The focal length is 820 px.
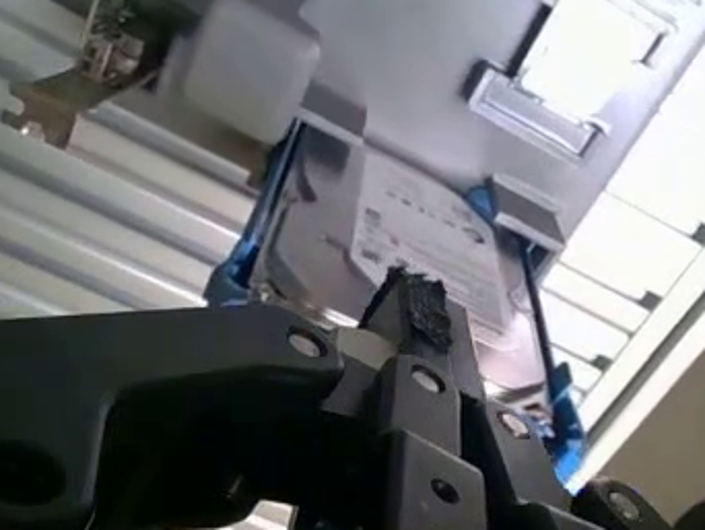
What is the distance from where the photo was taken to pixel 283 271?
0.761ft

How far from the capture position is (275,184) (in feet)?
0.92

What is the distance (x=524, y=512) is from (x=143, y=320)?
51mm

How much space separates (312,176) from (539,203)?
114 mm

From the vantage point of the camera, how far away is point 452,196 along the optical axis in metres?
0.34

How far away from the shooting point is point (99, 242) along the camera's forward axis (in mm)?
386

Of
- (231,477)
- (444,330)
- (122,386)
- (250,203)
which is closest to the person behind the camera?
(122,386)

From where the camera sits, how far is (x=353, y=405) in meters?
0.11

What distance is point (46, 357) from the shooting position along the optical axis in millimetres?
83

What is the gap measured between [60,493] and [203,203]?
1.029 ft

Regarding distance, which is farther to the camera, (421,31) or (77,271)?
(77,271)

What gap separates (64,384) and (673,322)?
0.36 meters

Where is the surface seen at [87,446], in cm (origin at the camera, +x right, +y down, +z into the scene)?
(-2.4, 1.6, 7.4)

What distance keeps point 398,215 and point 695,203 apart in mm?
151

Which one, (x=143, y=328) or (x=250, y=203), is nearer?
(x=143, y=328)

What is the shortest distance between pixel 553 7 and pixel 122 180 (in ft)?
0.64

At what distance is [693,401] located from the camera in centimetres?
137.4

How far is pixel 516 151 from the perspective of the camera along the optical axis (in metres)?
0.35

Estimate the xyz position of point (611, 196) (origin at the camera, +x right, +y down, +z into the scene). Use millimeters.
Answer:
(115, -30, 362)

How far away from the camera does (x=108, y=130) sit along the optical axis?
36.3 cm

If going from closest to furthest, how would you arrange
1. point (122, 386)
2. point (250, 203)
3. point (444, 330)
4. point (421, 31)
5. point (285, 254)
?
point (122, 386) → point (444, 330) → point (285, 254) → point (421, 31) → point (250, 203)

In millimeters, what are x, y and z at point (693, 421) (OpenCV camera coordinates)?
(605, 276, 1392)

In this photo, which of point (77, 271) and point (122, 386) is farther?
point (77, 271)
